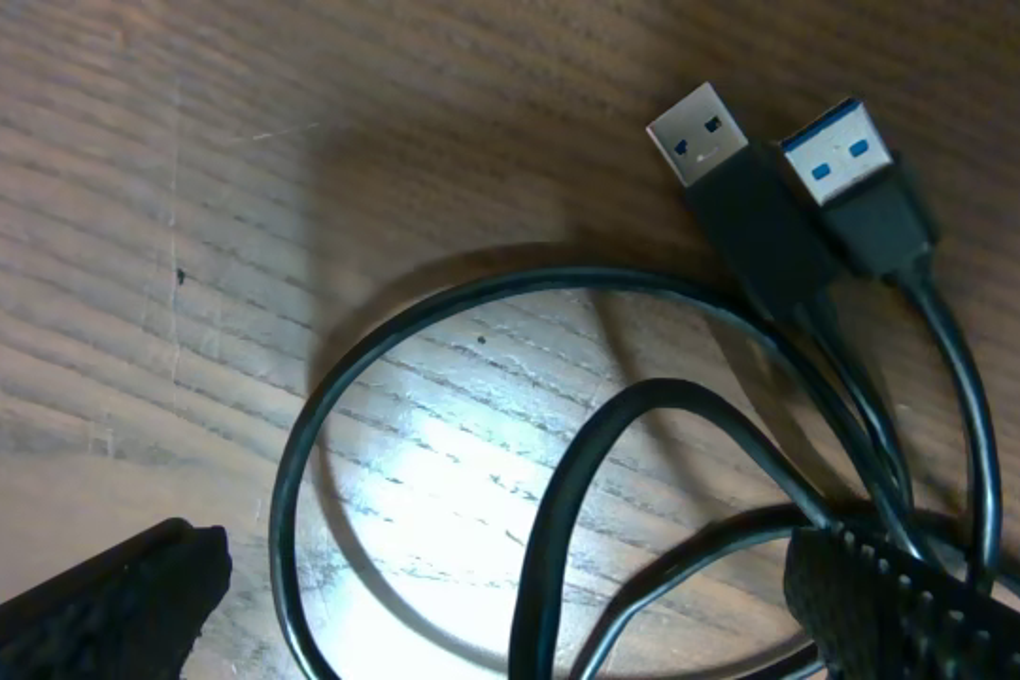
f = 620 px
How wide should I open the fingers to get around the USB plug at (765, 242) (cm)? 1.4
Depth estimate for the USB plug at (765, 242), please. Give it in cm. 10.3
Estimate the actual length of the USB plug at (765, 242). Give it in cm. 4.0
